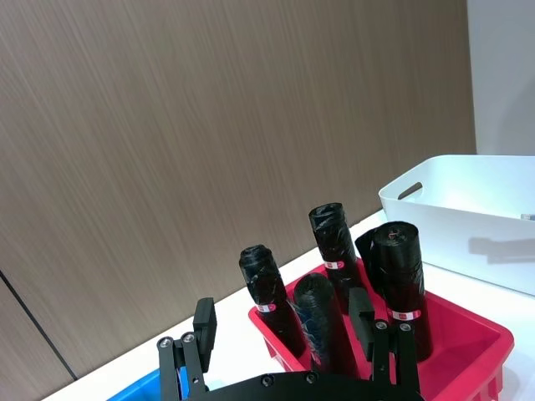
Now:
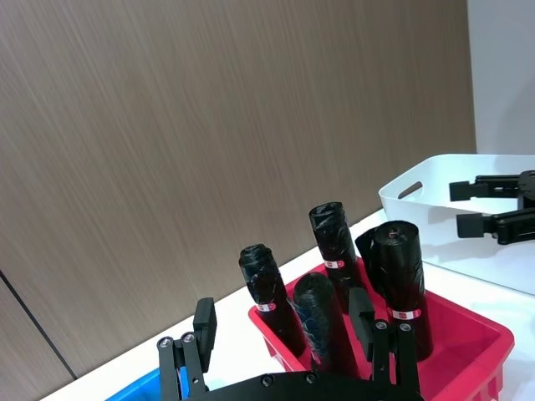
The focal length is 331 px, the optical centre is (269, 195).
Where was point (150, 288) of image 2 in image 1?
[151, 289]
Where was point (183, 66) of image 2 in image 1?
[183, 67]
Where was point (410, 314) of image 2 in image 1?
[410, 315]
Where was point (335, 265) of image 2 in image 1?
[335, 265]
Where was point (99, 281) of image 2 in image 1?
[100, 281]
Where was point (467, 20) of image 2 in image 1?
[467, 21]
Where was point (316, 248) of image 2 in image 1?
[316, 249]
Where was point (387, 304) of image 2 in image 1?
[387, 305]
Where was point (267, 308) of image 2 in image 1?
[267, 309]
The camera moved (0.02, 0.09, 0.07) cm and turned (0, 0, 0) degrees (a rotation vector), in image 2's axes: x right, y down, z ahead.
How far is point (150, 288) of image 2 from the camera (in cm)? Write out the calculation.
Same point in image 1: (151, 289)
Lens distortion: small
Corrected for the turn = (151, 289) rotated by (0, 0, 0) degrees = (151, 289)
Shift in x = 151 - 150 = 1 px, too small to triangulate
Estimated depth ~ 55.0 cm
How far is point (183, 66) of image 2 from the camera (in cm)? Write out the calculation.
Same point in image 1: (183, 67)
Lens distortion: small
Corrected for the turn = (183, 67) rotated by (0, 0, 0) degrees = (183, 67)
Shift in y = 67 - 66 = 1 px, too small to triangulate
Estimated depth ~ 50.9 cm
